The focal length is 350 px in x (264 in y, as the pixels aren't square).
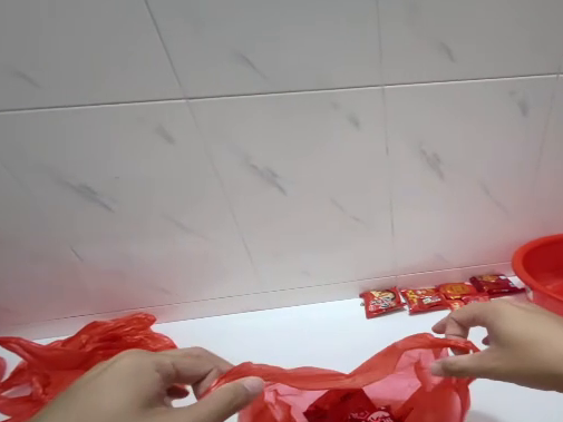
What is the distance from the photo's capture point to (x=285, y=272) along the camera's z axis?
654mm

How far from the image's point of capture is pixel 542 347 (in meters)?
0.165

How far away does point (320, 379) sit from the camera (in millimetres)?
268

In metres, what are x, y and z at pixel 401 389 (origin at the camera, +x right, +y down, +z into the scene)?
(0.140, 0.289, 0.365)

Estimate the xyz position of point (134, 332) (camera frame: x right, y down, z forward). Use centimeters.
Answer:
(-22.9, 25.8, 58.9)

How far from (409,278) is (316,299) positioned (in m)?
0.195

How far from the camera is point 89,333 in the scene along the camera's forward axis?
619 millimetres

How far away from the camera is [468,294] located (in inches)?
22.32

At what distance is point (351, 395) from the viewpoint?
36.8 centimetres

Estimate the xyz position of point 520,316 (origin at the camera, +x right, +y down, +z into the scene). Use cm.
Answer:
(15.7, 8.9, 19.2)

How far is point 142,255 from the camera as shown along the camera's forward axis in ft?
2.140

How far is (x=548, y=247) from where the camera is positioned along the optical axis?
0.500 m

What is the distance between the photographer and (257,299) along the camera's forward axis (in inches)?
27.19
